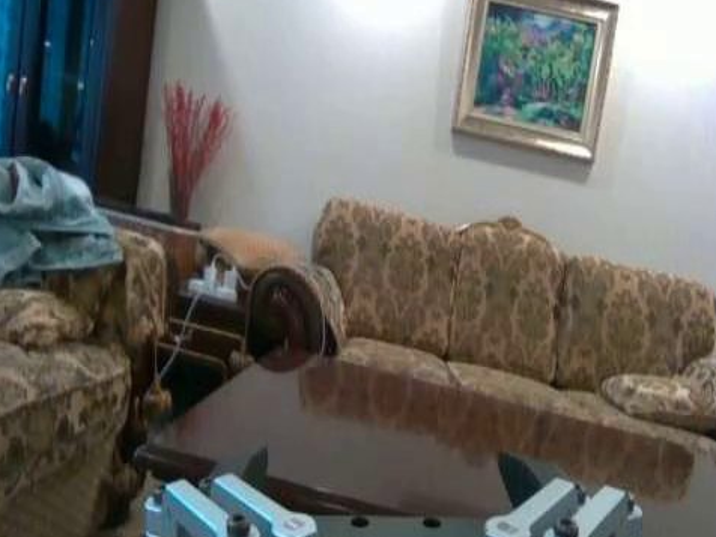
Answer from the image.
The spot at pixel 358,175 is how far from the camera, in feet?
9.5
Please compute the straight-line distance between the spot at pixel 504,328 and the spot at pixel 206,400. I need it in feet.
6.1
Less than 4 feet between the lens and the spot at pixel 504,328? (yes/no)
no
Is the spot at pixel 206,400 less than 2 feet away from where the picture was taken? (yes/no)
no
